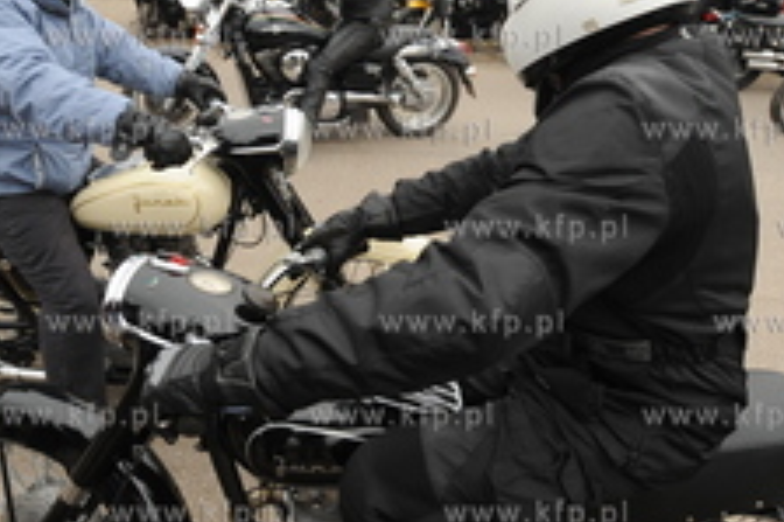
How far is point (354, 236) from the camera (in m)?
1.443
